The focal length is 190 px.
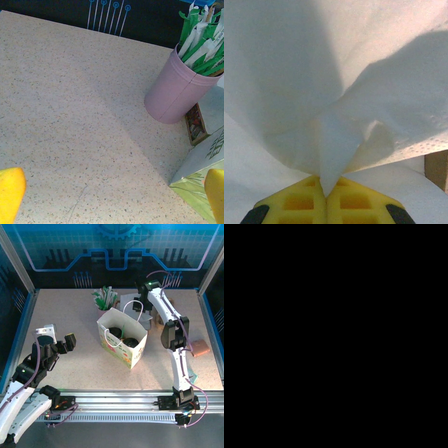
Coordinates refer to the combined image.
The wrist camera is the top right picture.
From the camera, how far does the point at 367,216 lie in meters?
0.058

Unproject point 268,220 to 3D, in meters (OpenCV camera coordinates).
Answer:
(-0.020, 0.032, 0.054)

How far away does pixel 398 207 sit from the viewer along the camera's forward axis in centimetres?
6.2

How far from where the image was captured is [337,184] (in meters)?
0.079

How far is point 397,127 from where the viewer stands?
0.105m

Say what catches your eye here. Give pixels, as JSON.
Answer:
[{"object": "thin white embossed paper napkin", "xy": [371, 84]}]

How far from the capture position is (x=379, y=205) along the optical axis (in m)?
0.063

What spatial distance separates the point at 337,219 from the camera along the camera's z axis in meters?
0.055

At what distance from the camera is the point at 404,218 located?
0.056 meters

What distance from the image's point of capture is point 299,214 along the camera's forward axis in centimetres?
5.8
